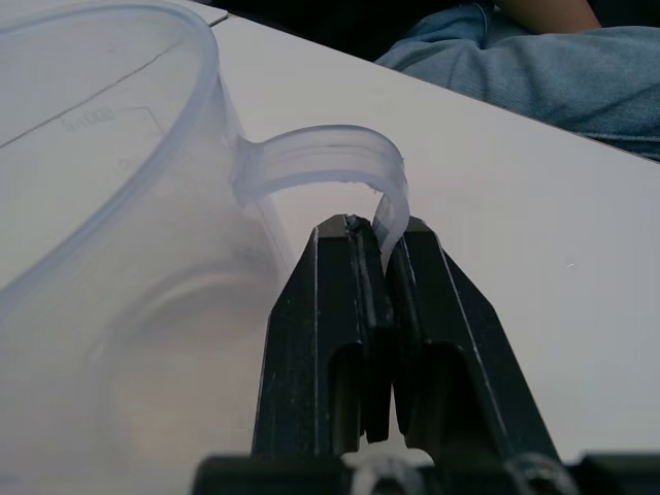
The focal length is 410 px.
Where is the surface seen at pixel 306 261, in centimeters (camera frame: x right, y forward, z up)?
(-0.4, 7.0, -0.3)

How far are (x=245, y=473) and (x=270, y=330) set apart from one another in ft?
0.066

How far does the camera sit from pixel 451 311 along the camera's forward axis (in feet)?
0.203

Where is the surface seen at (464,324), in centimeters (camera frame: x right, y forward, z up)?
(2.0, 6.1, -1.2)

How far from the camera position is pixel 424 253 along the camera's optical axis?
6.9 centimetres

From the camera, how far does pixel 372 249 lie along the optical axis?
70 millimetres

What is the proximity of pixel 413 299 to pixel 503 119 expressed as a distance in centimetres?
16.8

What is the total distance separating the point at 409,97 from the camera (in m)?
0.212

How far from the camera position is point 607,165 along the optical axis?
0.579ft

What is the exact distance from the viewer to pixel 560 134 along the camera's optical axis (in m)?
0.188

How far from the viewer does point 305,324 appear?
6.0cm

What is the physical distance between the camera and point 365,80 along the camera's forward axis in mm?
222

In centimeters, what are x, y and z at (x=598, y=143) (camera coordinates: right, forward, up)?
(12.5, 18.5, 4.6)

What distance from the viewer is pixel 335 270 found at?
66 mm
